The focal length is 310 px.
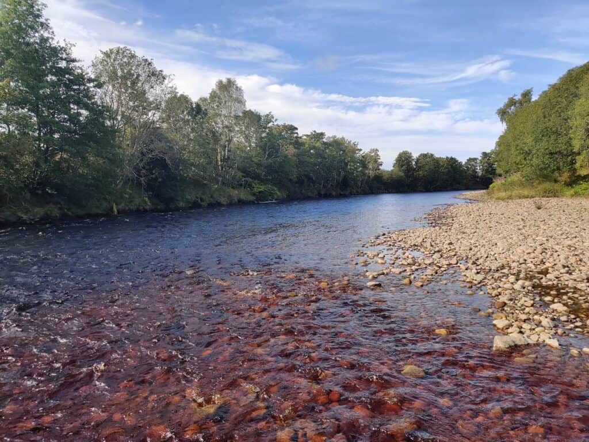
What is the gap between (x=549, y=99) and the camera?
38438 millimetres

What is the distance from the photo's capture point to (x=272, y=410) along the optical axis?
14.3 feet

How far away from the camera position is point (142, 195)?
37.3 meters

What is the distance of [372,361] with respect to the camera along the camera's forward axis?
561cm

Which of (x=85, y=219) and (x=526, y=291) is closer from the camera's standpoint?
(x=526, y=291)

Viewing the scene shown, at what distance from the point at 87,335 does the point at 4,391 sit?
1826 mm

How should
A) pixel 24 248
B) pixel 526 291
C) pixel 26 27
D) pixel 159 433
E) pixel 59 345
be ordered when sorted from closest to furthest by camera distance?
pixel 159 433
pixel 59 345
pixel 526 291
pixel 24 248
pixel 26 27

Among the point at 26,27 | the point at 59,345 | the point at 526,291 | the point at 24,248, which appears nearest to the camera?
the point at 59,345

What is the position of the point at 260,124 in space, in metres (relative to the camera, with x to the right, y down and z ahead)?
(-6.55, -18.56, 59.28)

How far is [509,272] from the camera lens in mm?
9938

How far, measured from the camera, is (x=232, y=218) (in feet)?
101

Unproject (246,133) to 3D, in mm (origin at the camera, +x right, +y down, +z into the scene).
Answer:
(-8837, -16140, 56969)

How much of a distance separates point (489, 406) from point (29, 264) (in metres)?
15.8

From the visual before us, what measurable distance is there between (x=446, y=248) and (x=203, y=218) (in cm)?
2272

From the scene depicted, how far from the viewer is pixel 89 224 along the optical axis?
24219 millimetres

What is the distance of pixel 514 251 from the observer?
39.9ft

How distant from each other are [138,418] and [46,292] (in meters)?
7.51

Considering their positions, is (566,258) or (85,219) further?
(85,219)

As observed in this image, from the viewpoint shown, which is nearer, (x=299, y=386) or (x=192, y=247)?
(x=299, y=386)

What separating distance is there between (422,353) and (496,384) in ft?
4.06

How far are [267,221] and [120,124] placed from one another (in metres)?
22.1

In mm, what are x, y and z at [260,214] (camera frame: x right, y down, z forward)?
(-3793, -669, 34312)

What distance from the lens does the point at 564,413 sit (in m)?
4.10
